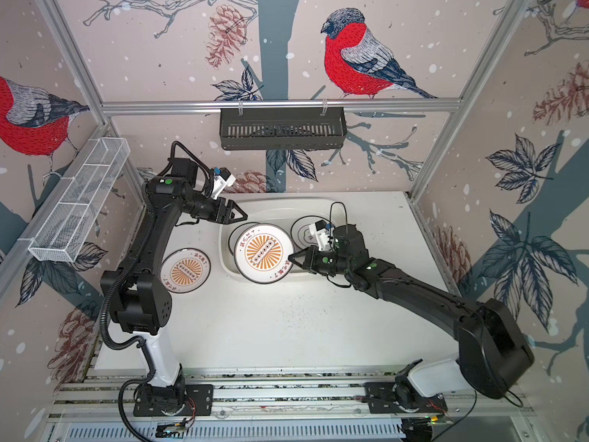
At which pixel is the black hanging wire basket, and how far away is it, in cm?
(256, 128), 108.0 cm
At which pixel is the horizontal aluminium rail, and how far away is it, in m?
(52, 104), 0.771 m
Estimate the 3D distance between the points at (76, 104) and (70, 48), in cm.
14.9
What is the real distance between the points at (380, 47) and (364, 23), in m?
0.09
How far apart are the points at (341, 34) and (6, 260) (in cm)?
101.5
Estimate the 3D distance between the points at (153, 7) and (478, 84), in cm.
97.7
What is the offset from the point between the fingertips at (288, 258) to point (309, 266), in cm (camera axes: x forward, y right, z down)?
-10.4, 4.2, 0.7
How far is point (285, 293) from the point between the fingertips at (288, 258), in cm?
18.3
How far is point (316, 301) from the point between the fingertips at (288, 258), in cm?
21.2
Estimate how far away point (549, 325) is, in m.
0.67
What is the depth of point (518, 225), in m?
0.74
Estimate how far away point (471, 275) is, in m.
0.93
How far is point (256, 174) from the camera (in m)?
1.20
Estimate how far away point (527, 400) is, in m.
0.75
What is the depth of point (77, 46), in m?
0.81
